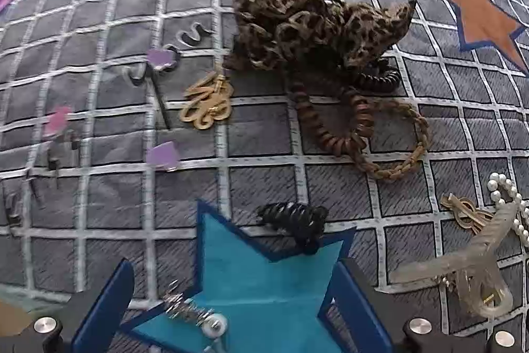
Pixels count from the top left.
Q1. To start with the rightmost of the two items in the image, which should the arm pick up, the leopard scrunchie or the gold clip?
A1. the leopard scrunchie

Q2. If paint floods the photo upward from the bottom, does the gold clip stay clear of it longer than the leopard scrunchie?
A2. no

Q3. To shift a digital zoom from framing the leopard scrunchie to framing the gold clip, which horizontal direction must the view pan in the image, right or left?
A3. left

Q4. Measuring in pixels up from the bottom edge of the photo, is the leopard scrunchie at a greater height than the gold clip?
A4. yes

